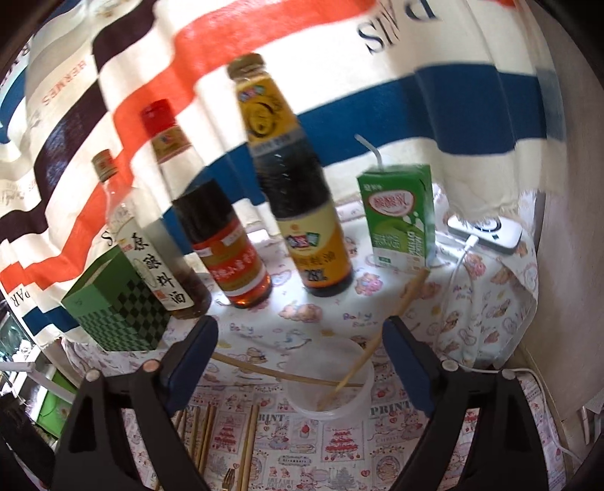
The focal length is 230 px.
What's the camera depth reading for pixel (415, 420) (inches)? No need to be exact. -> 8 inches
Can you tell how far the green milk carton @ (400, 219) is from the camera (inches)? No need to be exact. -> 8 inches
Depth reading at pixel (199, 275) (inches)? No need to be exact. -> 12 inches
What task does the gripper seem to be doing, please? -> Handling chopsticks at a plastic cup
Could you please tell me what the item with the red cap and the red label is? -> It is a bottle of dark liquid, probably a sauce or seasoning.
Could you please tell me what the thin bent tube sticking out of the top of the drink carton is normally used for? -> It is a straw, normally used for sipping the drink.
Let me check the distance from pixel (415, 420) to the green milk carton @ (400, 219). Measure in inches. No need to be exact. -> 9 inches
